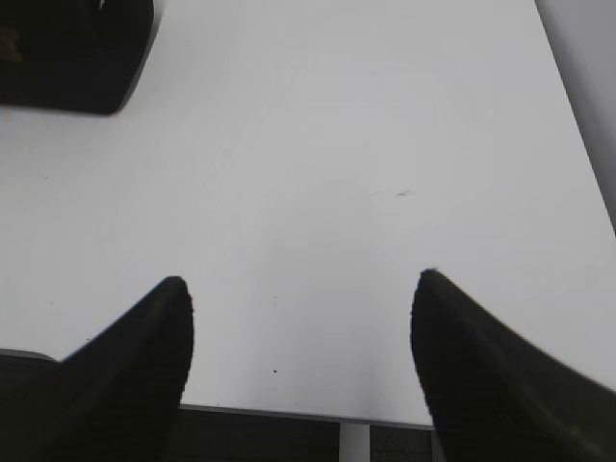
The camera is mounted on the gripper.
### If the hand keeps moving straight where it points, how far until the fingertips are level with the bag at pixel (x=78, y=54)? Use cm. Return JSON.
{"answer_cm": 33.2}

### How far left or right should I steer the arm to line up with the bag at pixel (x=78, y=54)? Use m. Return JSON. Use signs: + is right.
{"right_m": -0.187}

